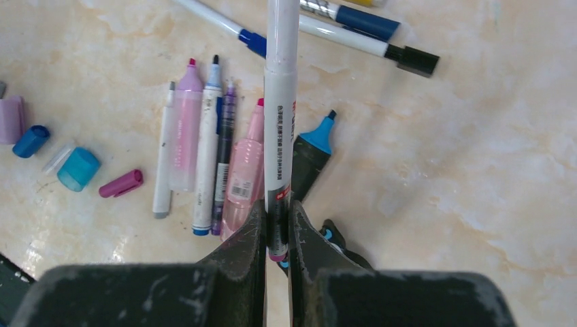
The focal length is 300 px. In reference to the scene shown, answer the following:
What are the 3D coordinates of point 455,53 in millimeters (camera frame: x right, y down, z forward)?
(110, -74, 192)

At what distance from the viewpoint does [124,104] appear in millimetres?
250

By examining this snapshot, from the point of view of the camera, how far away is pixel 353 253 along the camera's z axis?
0.219 meters

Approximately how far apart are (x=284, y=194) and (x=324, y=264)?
0.151 ft

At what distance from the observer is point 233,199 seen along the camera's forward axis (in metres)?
0.222

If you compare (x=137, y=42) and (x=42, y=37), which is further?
(x=42, y=37)

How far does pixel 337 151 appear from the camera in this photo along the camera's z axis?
0.215 metres

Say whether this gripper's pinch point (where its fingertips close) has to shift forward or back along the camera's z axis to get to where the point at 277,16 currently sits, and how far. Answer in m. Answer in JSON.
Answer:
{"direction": "back", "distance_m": 0.068}

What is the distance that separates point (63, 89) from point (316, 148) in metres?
0.237

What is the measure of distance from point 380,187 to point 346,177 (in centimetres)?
2.5

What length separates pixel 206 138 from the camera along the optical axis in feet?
0.729

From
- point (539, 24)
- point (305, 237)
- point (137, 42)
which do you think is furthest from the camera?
point (137, 42)

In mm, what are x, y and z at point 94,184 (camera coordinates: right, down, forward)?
(-177, 17, 265)

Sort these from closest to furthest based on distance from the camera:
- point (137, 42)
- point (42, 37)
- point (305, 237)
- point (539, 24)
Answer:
1. point (305, 237)
2. point (539, 24)
3. point (137, 42)
4. point (42, 37)

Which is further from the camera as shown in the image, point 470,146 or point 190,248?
point 190,248

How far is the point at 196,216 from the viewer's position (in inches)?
8.98

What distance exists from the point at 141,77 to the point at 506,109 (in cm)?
27.3

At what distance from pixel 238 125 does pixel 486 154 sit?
17.6 cm

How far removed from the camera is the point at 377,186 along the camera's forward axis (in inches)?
8.30

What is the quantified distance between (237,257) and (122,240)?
9.26 inches

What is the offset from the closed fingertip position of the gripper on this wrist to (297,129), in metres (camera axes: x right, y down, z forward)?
(0.010, -0.047, 0.071)

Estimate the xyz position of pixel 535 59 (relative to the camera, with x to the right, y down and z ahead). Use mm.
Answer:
(155, -67, 183)

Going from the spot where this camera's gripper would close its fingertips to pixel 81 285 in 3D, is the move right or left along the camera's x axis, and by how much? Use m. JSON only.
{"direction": "left", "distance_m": 0.019}

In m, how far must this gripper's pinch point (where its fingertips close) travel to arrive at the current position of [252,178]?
0.072

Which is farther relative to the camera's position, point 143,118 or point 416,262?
point 143,118

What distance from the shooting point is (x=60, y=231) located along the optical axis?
10.96 inches

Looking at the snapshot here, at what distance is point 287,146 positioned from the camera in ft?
0.333
